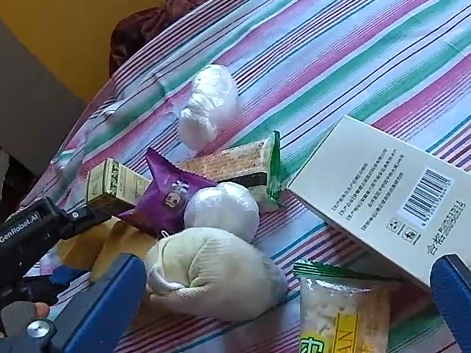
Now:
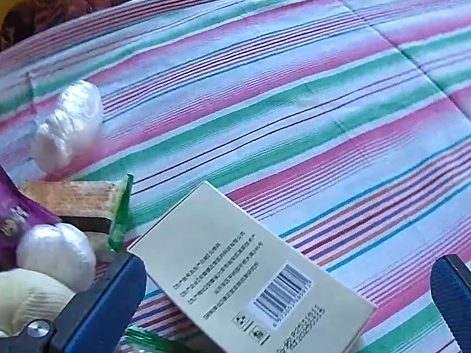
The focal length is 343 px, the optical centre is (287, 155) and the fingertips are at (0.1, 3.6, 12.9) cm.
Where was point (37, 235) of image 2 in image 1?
[201, 198]
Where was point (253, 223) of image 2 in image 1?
[393, 140]
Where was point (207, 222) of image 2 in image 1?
[352, 147]
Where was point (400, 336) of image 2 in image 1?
out of view
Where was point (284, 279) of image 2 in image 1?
[426, 182]
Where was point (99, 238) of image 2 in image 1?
[258, 190]
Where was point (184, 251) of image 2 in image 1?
[336, 177]
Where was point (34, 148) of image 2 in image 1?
[181, 132]
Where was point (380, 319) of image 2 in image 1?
out of view
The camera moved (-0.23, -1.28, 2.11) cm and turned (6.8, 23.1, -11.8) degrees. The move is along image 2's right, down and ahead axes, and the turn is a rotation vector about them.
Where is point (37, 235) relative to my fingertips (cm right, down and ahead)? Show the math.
In image 1: (201, 198)
Lens distortion: too large to triangulate
Depth by eye ≈ 13.4 cm
Right of the camera ≈ -12.5 cm
Down from the camera ≈ 4.0 cm
From the fingertips = (right, down, depth) - fingertips = (-12.5, 4.0, 13.4) - (0.1, 3.6, 12.9) = (-12.6, 0.4, 0.5) cm
Between the fingers? no
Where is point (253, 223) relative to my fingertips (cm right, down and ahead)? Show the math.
In image 1: (393, 140)
Lens distortion: small
Without the rotation = (393, 140) rotated by (-6.8, -23.1, 11.8) degrees = (249, 188)
Disparity in y = 188 - 223 = -35 px
Pixels from centre = 188 - 155 = 33 px
Depth = (focal length × move down - pixels from centre × move ahead) / disparity = (343 × (-1.28) - 33 × 2.11) / (-35) = (-439.04 - 69.63) / (-35) = -508.67 / (-35) = 14.5 cm
Right of the camera = (x - centre x) × depth / focal length = (253 - 287) × 14.5 / 343 = -1.4 cm
Down from the camera = (y - centre y) × depth / focal length = (223 - 155) × 14.5 / 343 = 2.9 cm
From the fingertips = (right, down, depth) - fingertips = (-1.4, 2.9, 14.5) - (0.1, 3.6, 12.9) = (-1.5, -0.7, 1.6) cm
Between the fingers? no
